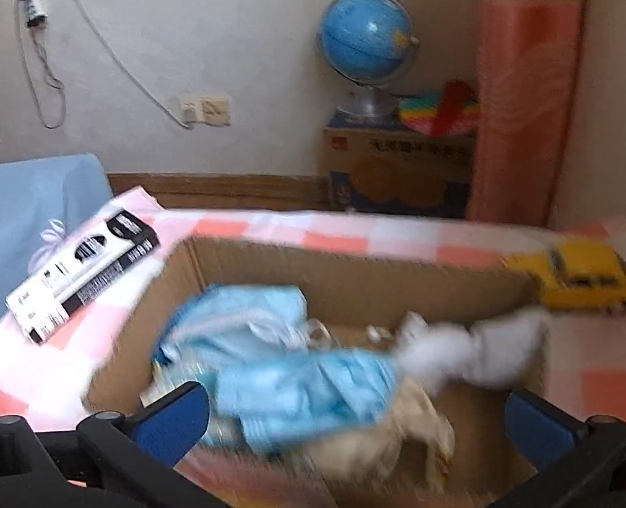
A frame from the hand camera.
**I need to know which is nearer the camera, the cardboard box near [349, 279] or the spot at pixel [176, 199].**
the cardboard box near [349, 279]

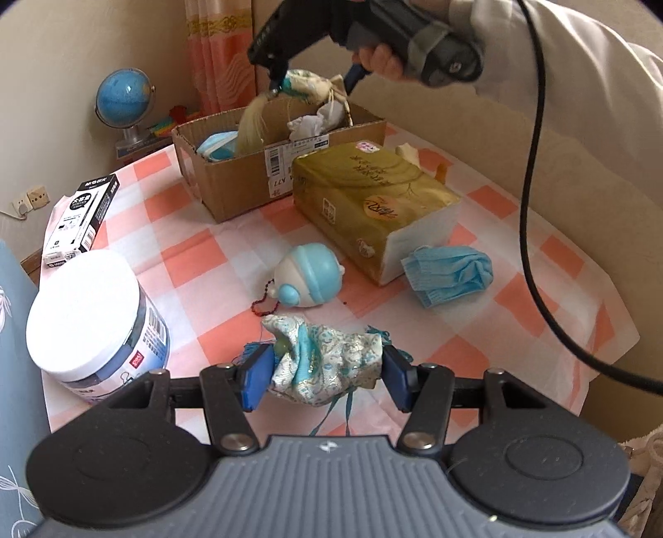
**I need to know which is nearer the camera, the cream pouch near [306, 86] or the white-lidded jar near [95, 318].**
the white-lidded jar

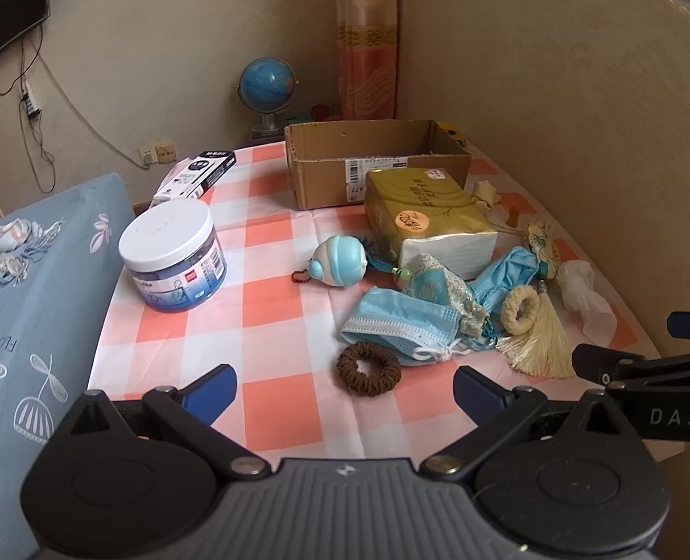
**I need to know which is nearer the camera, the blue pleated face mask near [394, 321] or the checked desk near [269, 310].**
the blue pleated face mask

